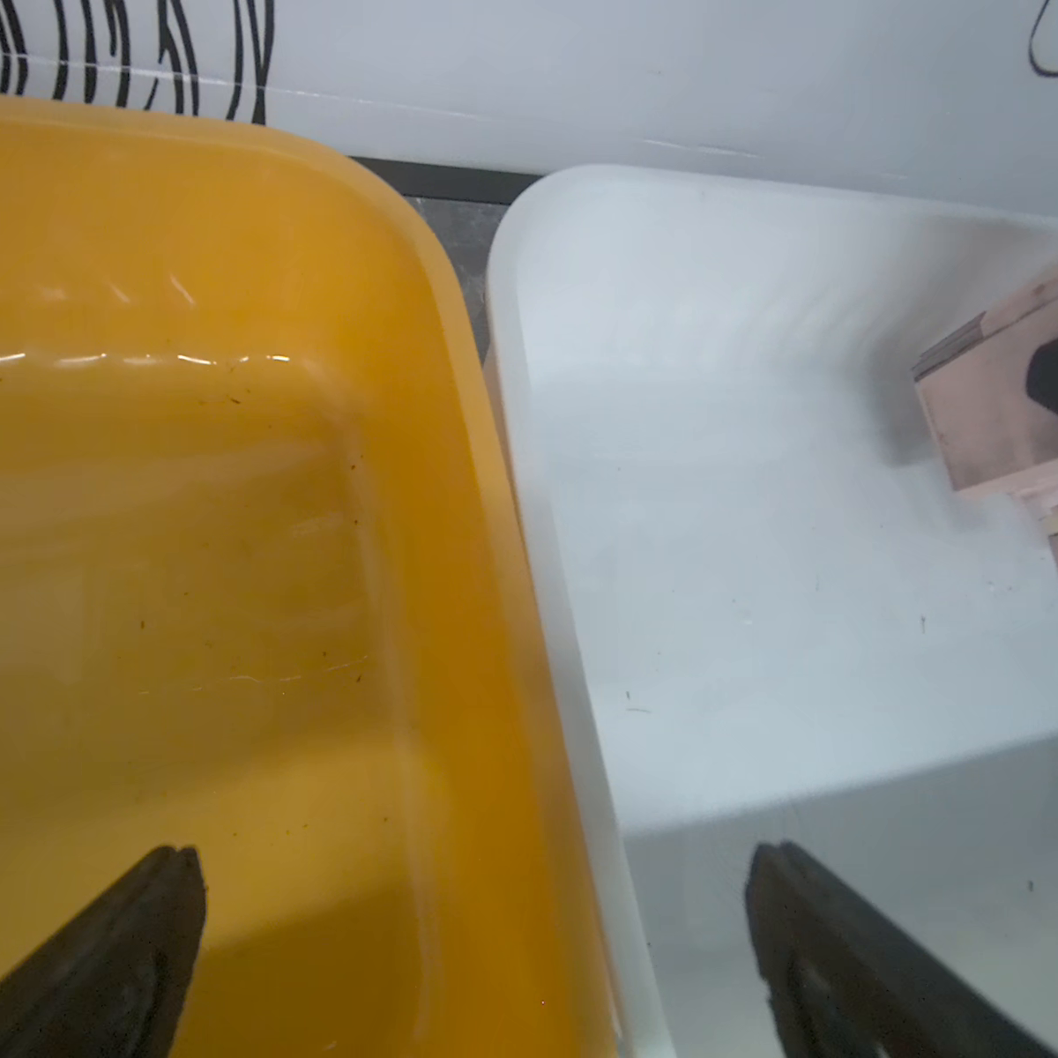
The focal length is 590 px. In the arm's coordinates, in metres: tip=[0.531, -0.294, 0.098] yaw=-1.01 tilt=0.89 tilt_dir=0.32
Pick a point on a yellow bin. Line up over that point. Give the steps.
Yellow bin: pixel (80, 582)
Where the gripper would land: (393, 836)
Gap right in the picture ≈ -0.091 m
Gap up in the picture ≈ 0.063 m
Picture right, in the arm's axes = (cos(yaw), sin(yaw)) = (cos(-1.01), sin(-1.01)) = (0.532, -0.847)
Picture up, in the arm's axes = (-sin(yaw), cos(yaw)) = (0.847, 0.532)
Move = gap right · picture right + gap up · picture up = -0.091 · (0.532, -0.847) + 0.063 · (0.847, 0.532) = (0.005, 0.111) m
Target = tip + move = (0.531, -0.294) + (0.005, 0.111) = (0.536, -0.183) m
Distance to move = √(0.005² + 0.111²) = 0.111 m
Already lined up (within 0.02 m)? 0.111 ≥ 0.02, so no
